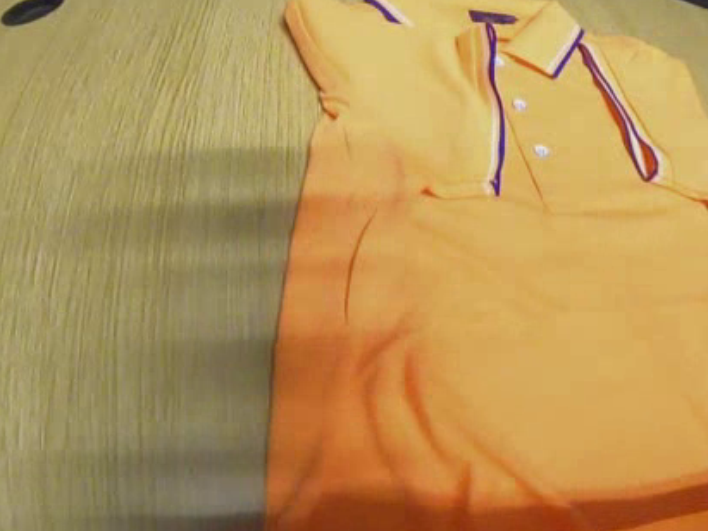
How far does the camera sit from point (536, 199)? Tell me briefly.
316 millimeters from the camera.
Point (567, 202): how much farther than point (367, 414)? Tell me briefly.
About 80 millimeters.
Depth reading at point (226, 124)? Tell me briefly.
Estimated at 315 millimeters.
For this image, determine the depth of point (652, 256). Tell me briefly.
Its depth is about 308 millimeters.
